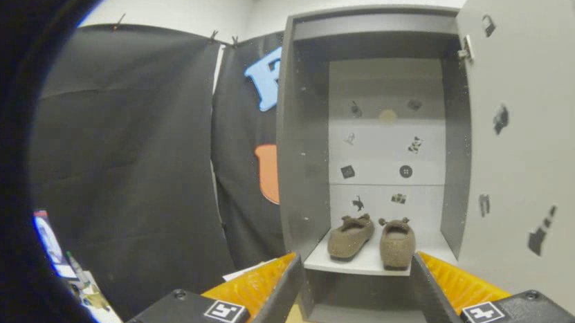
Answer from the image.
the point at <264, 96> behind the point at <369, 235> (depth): 0.610 m
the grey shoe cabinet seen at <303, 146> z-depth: 0.510 m
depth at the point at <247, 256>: 1.099 m
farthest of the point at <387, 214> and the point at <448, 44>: The point at <387, 214>
